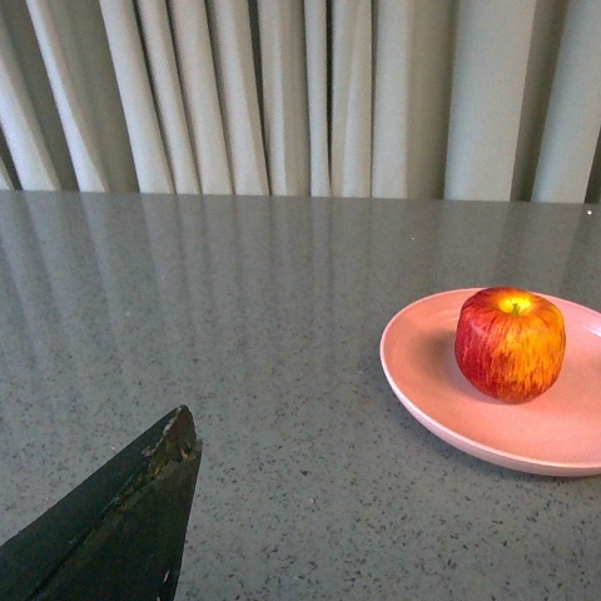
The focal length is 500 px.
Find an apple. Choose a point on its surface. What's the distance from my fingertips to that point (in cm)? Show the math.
Where the fingertips would meet: at (395, 413), depth ≈ 10.2 cm
Apple: at (511, 344), depth ≈ 29.6 cm
Ahead = object depth - fingertip depth = 29.6 - 10.2 = 19.4 cm
Right of the fingertips ≈ 8.6 cm
Down from the fingertips ≈ 0.1 cm
Total distance = √(ahead² + right² + down²) = √(19.4² + 8.6² + 0.1²) = 21.2 cm
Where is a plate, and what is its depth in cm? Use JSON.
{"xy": [577, 420], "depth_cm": 31.9}
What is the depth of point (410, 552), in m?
0.240
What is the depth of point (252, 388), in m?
0.348
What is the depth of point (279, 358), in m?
0.378
